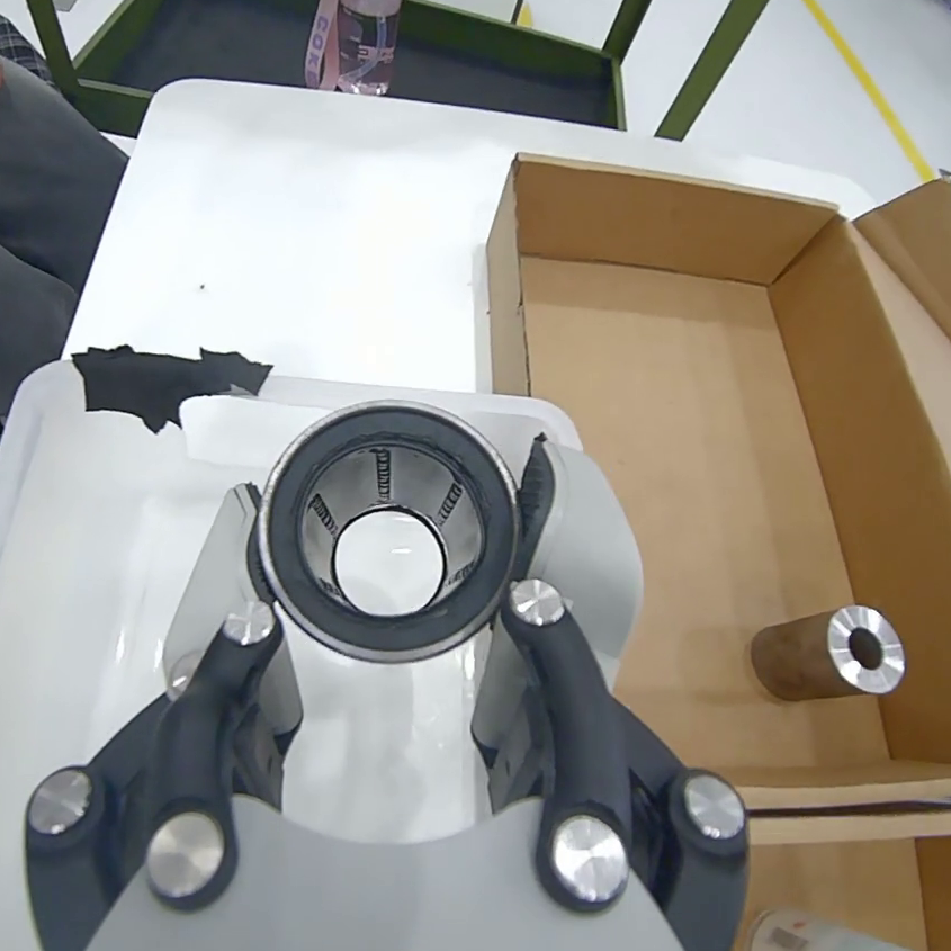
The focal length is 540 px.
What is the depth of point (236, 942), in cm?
5.1
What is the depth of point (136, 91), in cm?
56.9
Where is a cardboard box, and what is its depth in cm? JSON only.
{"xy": [807, 402], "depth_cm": 33.1}
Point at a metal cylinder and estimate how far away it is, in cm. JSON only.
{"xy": [837, 654], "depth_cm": 22.1}
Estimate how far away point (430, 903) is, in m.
0.054
